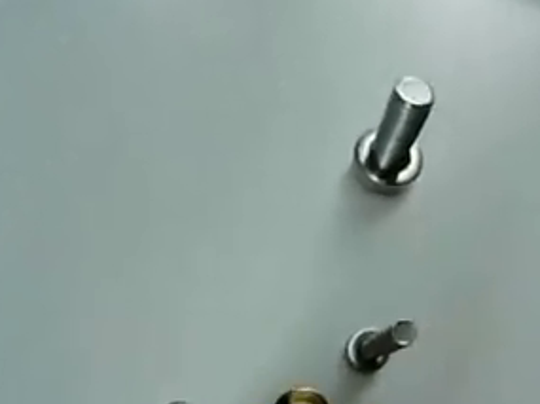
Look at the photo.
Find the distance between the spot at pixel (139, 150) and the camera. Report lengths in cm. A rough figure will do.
Approximately 23 centimeters

